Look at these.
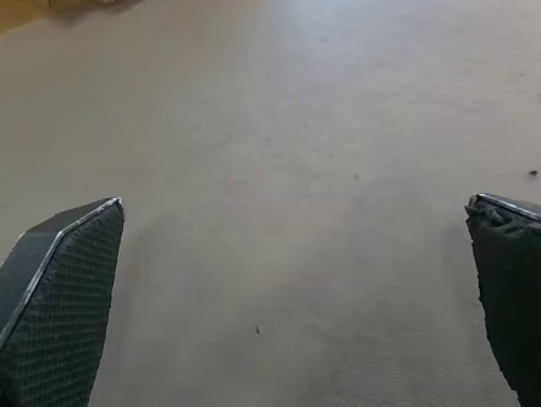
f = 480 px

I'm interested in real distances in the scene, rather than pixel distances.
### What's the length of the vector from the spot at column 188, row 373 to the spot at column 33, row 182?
7.1 cm.

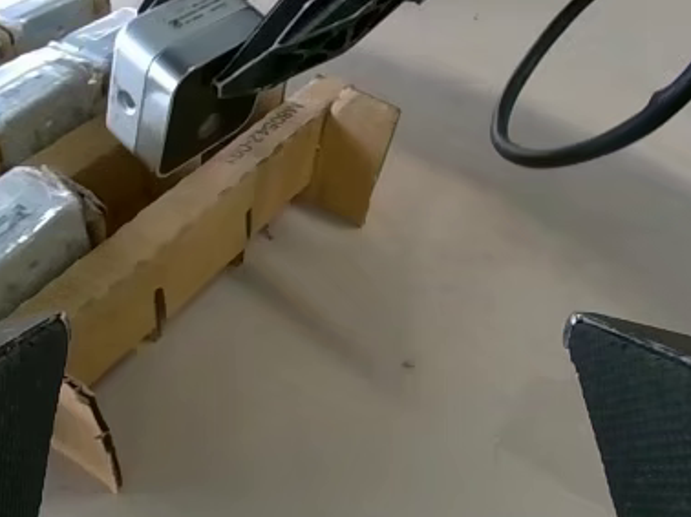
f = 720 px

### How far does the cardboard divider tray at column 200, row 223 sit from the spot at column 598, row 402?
13.8 cm.

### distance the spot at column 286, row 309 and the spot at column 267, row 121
6.6 cm.

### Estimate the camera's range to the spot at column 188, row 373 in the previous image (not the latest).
9.5 cm.

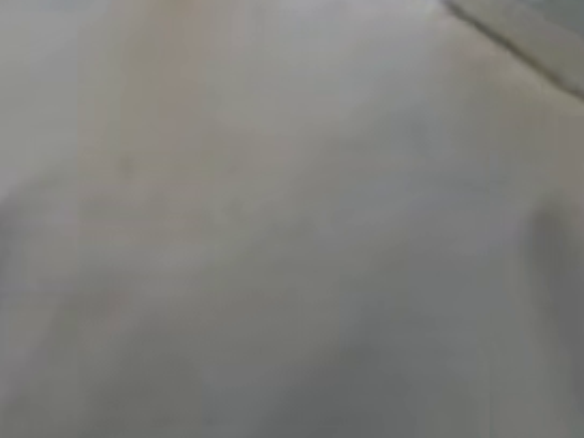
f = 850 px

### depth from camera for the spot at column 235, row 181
12.6 cm.

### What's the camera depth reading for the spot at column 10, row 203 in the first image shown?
12.3 cm.

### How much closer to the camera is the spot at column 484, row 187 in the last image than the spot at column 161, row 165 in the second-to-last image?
6.3 cm.

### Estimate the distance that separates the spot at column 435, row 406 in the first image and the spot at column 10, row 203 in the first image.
11.0 cm.

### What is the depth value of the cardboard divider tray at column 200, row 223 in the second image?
20.9 cm.

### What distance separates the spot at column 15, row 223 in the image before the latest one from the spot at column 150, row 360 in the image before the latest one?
5.7 cm.

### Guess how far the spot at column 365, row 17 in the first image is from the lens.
18.5 cm.

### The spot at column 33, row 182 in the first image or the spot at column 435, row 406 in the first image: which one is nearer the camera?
The spot at column 435, row 406 in the first image.

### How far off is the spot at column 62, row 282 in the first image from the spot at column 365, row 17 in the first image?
15.6 cm.

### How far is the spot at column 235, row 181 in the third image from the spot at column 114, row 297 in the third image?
2.6 cm.

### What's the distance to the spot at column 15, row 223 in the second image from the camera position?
17.6 cm.

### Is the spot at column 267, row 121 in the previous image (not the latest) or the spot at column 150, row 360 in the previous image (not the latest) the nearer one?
The spot at column 150, row 360 in the previous image (not the latest).

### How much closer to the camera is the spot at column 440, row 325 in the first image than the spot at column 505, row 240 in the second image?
16.8 cm.

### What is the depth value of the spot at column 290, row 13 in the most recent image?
15.4 cm.

